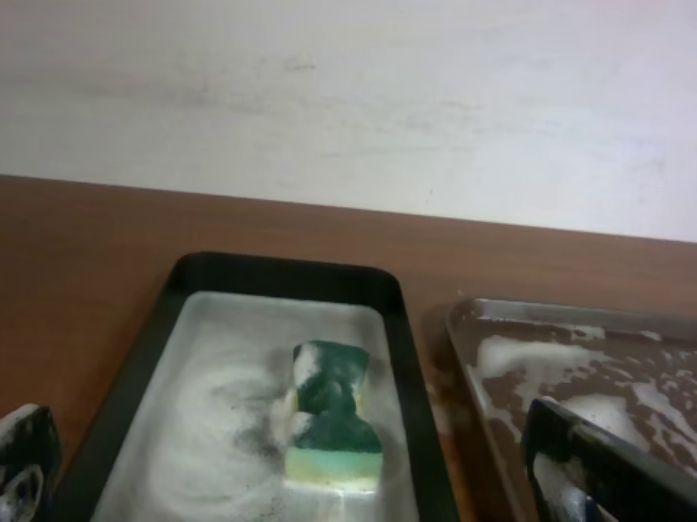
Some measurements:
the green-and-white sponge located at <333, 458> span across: 52 millimeters.
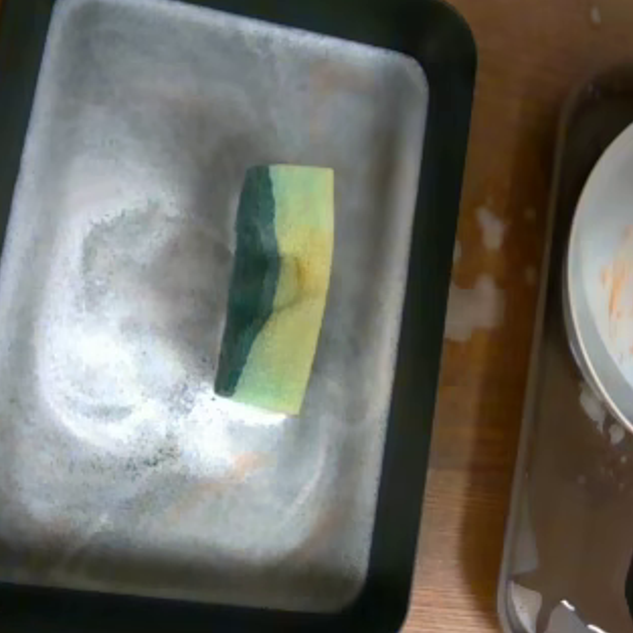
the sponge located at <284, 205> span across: 37 millimeters.
